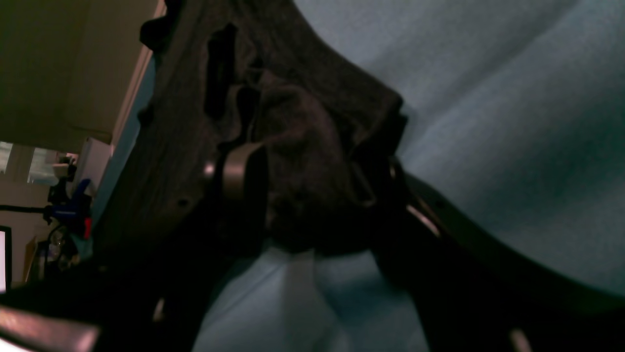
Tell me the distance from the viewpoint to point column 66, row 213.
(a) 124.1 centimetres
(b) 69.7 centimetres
(b) 69.7 centimetres
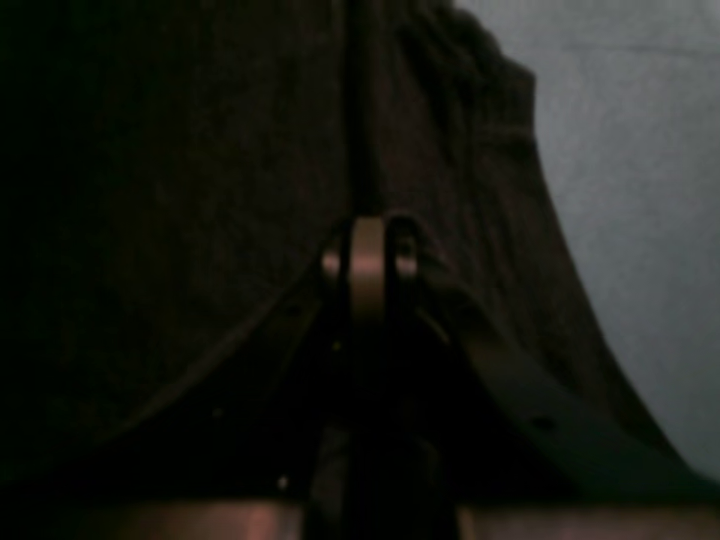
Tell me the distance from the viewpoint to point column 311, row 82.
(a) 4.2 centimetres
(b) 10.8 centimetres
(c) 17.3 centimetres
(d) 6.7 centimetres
(c) 17.3 centimetres
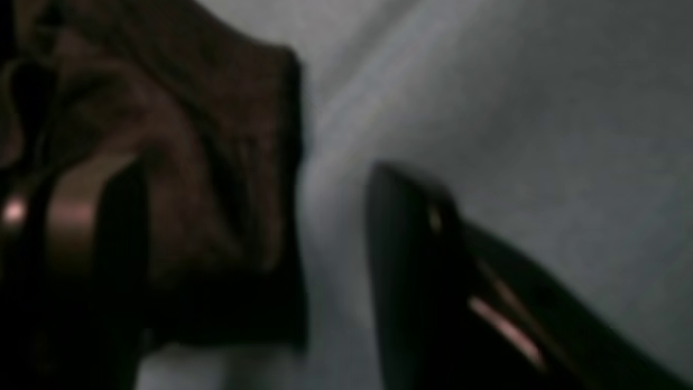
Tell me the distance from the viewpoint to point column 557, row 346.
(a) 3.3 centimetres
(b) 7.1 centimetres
(b) 7.1 centimetres
